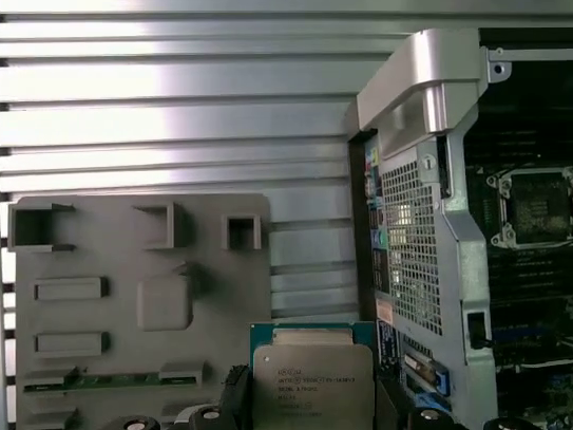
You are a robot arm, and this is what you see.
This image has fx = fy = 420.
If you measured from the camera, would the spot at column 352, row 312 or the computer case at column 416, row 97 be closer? the computer case at column 416, row 97
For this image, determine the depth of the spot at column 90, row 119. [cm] 37.3 cm
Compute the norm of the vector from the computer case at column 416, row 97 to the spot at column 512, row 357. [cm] 22.2 cm
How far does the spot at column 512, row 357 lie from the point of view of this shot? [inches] 12.8 in
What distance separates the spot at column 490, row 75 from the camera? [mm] 236 mm
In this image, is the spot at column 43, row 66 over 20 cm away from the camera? yep
